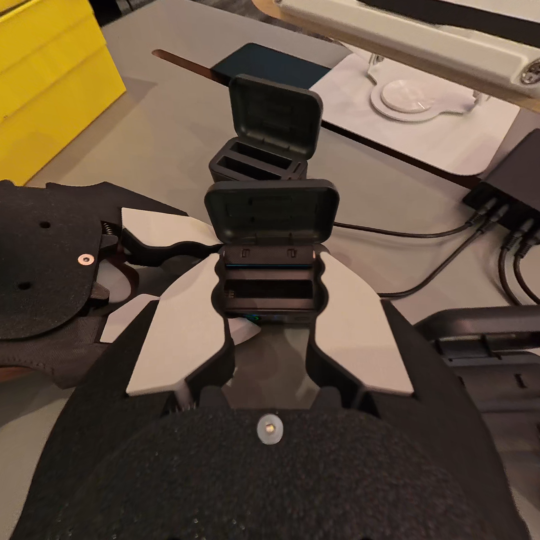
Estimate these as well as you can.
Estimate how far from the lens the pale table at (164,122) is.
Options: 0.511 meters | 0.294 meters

0.294 meters

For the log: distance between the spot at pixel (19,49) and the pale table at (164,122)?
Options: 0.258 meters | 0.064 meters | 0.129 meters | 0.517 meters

0.129 meters

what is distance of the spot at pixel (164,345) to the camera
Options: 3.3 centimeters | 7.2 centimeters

7.2 centimeters

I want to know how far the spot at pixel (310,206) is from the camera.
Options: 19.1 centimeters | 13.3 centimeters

13.3 centimeters

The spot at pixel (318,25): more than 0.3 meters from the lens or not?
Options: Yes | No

No

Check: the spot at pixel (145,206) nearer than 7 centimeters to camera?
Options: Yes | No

No

